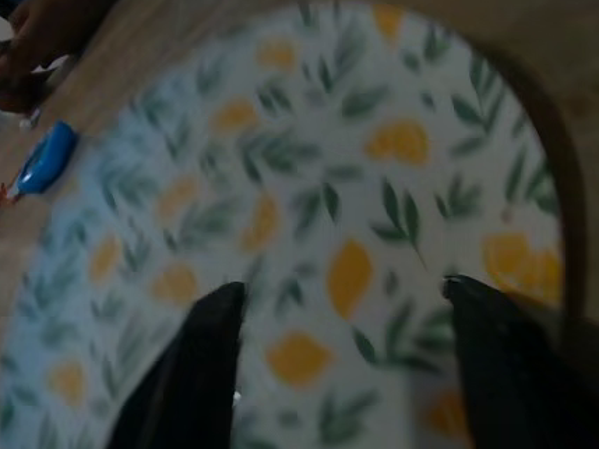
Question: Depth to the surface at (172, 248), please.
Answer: Depth: 22 cm.

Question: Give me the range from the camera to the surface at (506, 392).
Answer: Around 8 cm.

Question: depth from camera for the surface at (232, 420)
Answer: I'd say 10 cm.

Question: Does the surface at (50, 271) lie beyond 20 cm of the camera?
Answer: yes

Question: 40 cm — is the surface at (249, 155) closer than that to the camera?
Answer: yes

